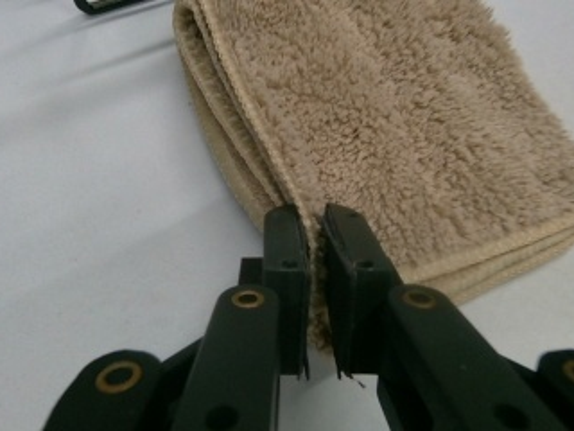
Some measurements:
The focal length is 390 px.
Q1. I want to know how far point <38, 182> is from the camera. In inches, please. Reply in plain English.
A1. The distance from the camera to point <38, 182> is 4.6 in.

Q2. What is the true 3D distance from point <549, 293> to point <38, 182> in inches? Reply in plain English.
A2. Between point <549, 293> and point <38, 182>, the distance is 6.8 in.

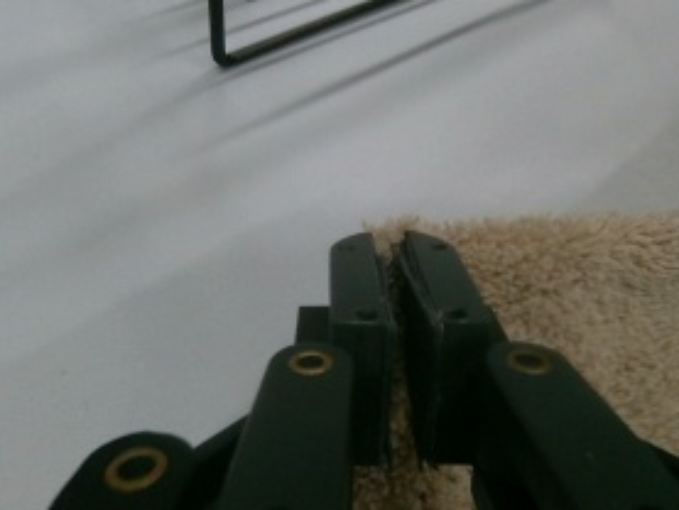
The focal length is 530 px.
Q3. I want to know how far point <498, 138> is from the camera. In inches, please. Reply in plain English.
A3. The distance from the camera to point <498, 138> is 7.2 in.

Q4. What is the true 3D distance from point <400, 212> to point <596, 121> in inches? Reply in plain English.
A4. Between point <400, 212> and point <596, 121>, the distance is 3.6 in.

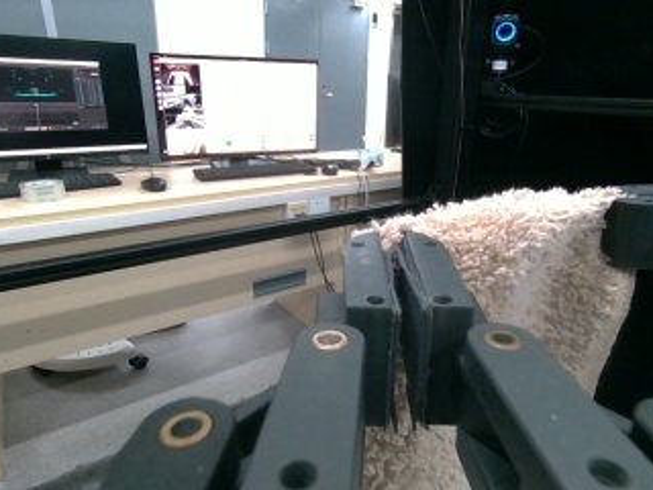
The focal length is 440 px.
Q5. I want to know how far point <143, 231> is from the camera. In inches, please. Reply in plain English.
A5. The distance from the camera to point <143, 231> is 48.6 in.

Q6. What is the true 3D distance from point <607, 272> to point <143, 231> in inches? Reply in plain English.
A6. Between point <607, 272> and point <143, 231>, the distance is 48.7 in.

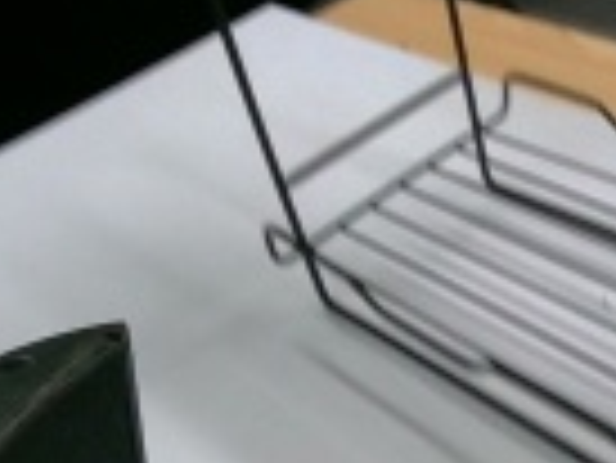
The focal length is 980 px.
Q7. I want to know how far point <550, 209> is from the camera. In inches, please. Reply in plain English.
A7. The distance from the camera to point <550, 209> is 17.6 in.

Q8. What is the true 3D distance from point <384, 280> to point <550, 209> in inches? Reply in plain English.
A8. Between point <384, 280> and point <550, 209>, the distance is 3.3 in.

